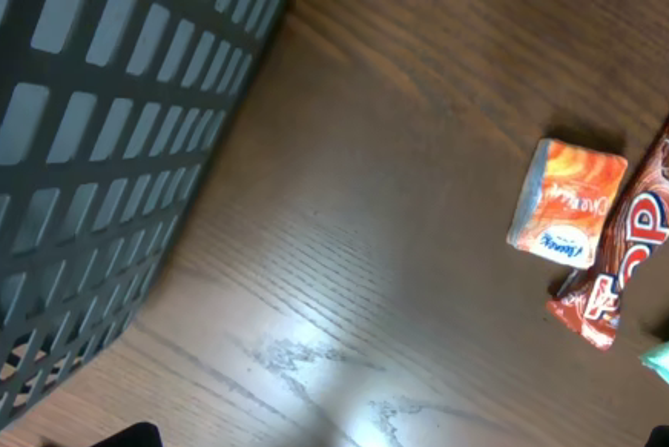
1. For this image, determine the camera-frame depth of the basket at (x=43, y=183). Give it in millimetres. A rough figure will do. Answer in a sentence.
Judging by eye, the basket at (x=43, y=183) is 173 millimetres from the camera.
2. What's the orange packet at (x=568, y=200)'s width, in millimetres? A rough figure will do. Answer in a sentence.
A gripper closing on the orange packet at (x=568, y=200) needs an opening of about 57 millimetres.
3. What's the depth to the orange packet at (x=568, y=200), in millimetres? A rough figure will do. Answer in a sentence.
The camera's distance to the orange packet at (x=568, y=200) comes out to 311 millimetres.
